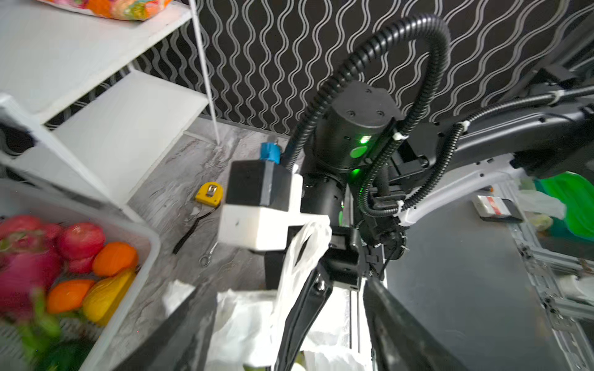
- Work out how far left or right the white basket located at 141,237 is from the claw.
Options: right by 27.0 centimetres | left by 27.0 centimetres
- left by 27.0 centimetres
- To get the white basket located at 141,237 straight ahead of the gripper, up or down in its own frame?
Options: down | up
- down
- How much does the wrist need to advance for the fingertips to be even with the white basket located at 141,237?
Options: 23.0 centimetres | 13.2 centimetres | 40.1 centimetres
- 23.0 centimetres
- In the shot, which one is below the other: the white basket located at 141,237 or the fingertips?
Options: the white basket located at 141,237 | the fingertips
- the fingertips
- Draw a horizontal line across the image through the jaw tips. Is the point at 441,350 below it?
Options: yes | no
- yes
